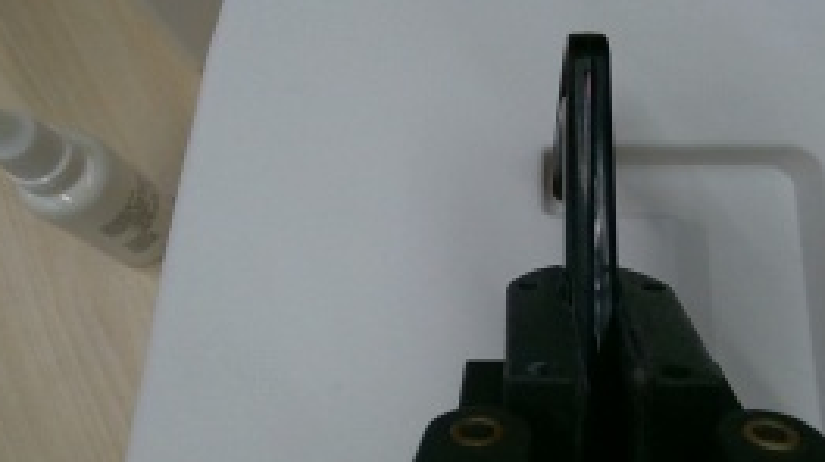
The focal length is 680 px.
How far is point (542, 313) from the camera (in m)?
0.093
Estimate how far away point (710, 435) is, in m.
0.072
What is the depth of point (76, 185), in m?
0.209
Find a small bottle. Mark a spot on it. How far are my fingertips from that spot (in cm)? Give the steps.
Where the fingertips would meet: at (568, 311), depth ≈ 11.2 cm
Small bottle: at (76, 182), depth ≈ 20.9 cm
Ahead = object depth - fingertip depth = 20.9 - 11.2 = 9.7 cm
Right of the fingertips ≈ -14.4 cm
Down from the fingertips ≈ -3.4 cm
Straight-line distance = √(ahead² + right² + down²) = √(9.7² + (-14.4)² + (-3.4)²) = 17.7 cm
